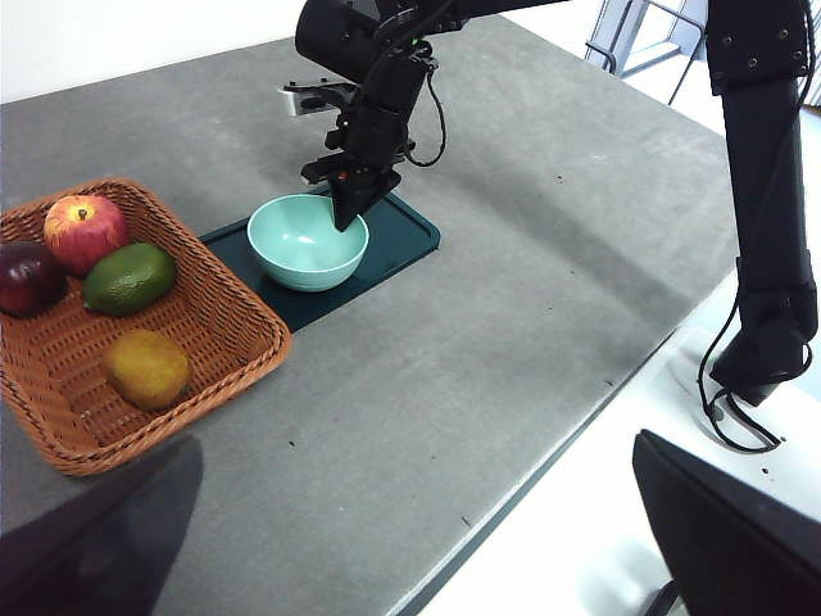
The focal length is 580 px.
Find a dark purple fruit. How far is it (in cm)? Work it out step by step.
Location: (26, 275)
Edge pixels: (33, 241), (33, 315)
Span in pixels = 315 - 241 = 74 px
True span ≈ 6.4 cm
Depth = focal length * true span / span in pixels = 580 * 6.4 / 74 = 50.2 cm
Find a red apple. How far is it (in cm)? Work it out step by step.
Location: (84, 231)
Edge pixels: (51, 250), (116, 205)
Span in pixels = sqrt((116 - 51)^2 + (250 - 205)^2) = 79 px
True span ≈ 6.9 cm
Depth = focal length * true span / span in pixels = 580 * 6.9 / 79 = 50.7 cm
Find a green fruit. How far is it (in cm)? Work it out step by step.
Location: (130, 275)
Edge pixels: (111, 254), (144, 308)
Span in pixels = sqrt((144 - 111)^2 + (308 - 254)^2) = 63 px
True span ≈ 5.5 cm
Depth = focal length * true span / span in pixels = 580 * 5.5 / 63 = 50.6 cm
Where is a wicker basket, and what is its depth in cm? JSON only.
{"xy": [220, 322], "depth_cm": 53.7}
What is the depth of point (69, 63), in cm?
78.8
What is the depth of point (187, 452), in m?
0.117
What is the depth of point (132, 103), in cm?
80.4
